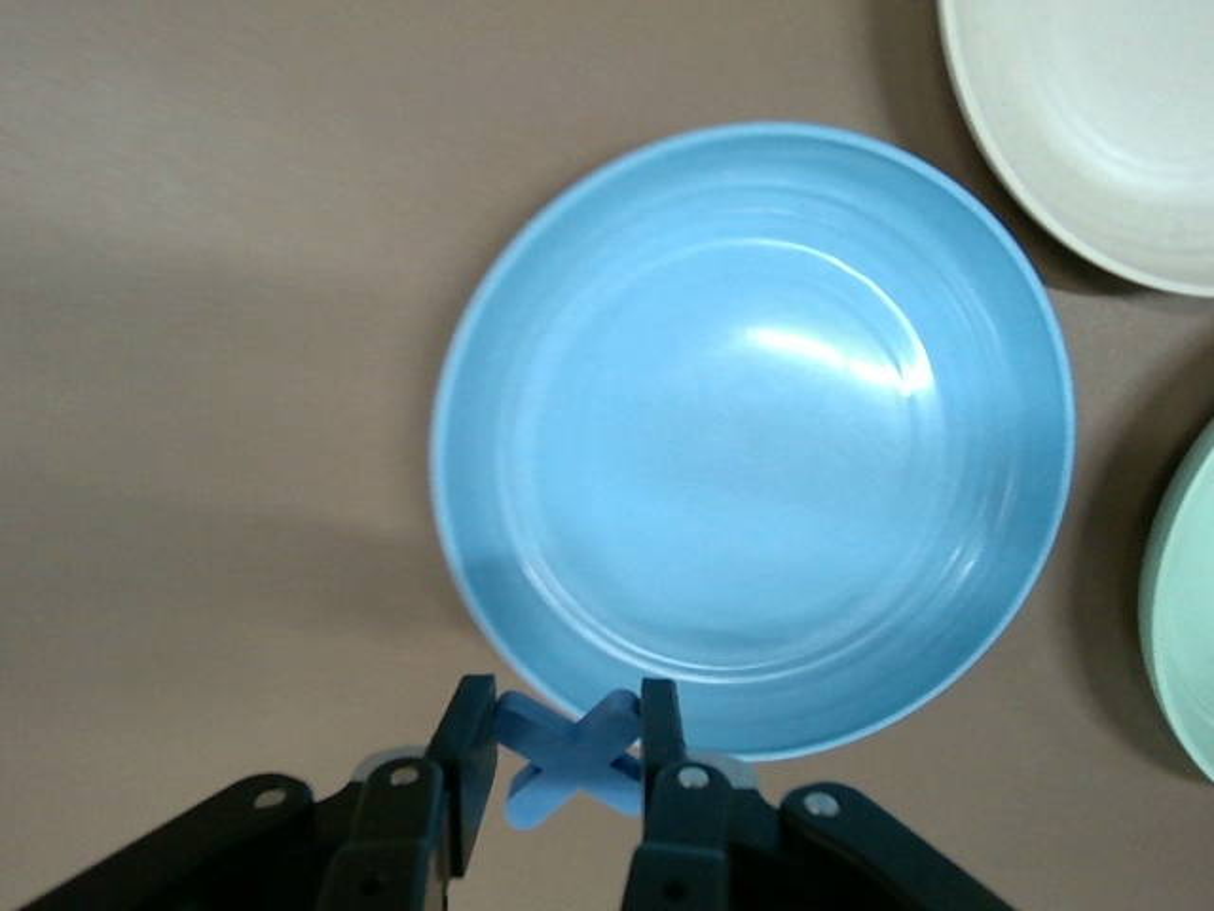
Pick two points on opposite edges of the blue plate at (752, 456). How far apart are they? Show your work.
True size ≈ 19.5 cm
Opposite edges: (453, 343), (1058, 526)
Size in pixels = √((1058 − 453)² + (526 − 343)²) = 632 px
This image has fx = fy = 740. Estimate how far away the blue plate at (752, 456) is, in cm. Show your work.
Distance = focal length × true size ÷ size in pixels = 740 × 19.5 ÷ 632 = 22.8 cm
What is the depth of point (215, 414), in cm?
23.5
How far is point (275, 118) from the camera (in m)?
0.218
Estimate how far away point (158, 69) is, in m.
0.213
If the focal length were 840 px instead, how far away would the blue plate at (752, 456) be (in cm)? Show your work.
Distance = focal length × true size ÷ size in pixels = 840 × 19.5 ÷ 632 = 25.9 cm
